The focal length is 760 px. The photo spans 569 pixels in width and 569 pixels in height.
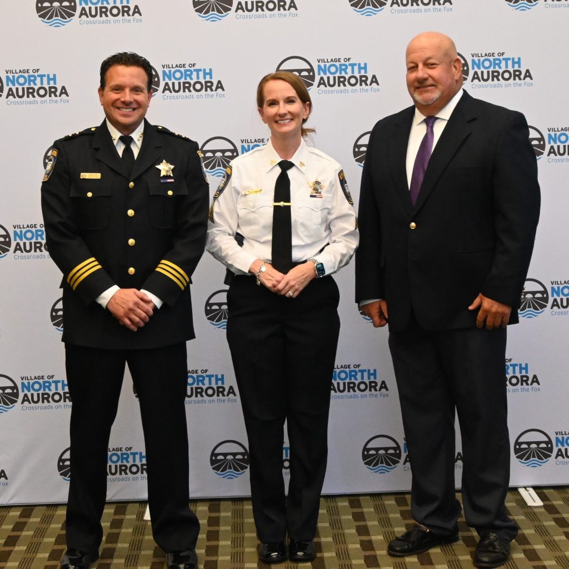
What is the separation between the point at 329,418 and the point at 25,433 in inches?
53.2

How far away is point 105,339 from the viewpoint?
247cm

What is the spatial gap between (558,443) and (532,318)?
0.58 metres

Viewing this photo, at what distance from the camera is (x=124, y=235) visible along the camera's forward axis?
248 cm

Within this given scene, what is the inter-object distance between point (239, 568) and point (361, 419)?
100cm

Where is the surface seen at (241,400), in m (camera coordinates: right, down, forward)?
(-0.15, 0.41, 2.67)

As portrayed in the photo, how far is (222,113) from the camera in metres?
3.23

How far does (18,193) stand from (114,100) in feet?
3.23

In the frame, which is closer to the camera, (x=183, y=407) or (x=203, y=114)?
(x=183, y=407)

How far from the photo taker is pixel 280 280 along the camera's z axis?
251 centimetres

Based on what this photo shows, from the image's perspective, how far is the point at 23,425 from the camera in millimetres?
3350

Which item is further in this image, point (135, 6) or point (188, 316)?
point (135, 6)

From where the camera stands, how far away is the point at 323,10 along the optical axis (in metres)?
3.18

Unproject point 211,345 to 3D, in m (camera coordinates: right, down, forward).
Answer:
(-0.33, 0.27, 3.37)

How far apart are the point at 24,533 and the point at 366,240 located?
5.85 feet

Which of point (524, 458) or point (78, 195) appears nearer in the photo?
point (78, 195)

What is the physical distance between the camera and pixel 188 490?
2.63m

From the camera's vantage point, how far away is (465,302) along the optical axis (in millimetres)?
2566

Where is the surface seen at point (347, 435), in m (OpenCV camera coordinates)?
(0.28, 0.68, 3.41)

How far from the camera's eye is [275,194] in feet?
8.54

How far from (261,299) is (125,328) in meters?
0.46
